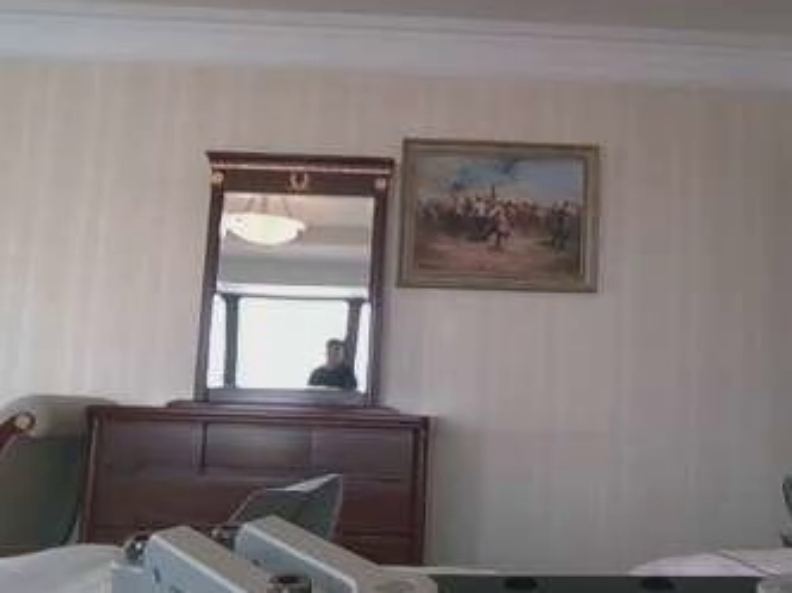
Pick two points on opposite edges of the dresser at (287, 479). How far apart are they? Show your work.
True span ≈ 112.1 cm
Edges: (88, 467), (425, 488)
Span in pixels = sqrt((425 - 88)^2 + (488 - 467)^2) = 338 px
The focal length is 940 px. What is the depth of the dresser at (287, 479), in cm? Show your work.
Depth = focal length * true span / span in pixels = 940 * 112.1 / 338 = 311.8 cm
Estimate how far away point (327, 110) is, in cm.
375.0
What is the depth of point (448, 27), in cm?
378.0
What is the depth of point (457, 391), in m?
3.62
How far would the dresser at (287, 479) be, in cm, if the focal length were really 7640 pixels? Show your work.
Depth = focal length * true span / span in pixels = 7640 * 112.1 / 338 = 2533.9 cm
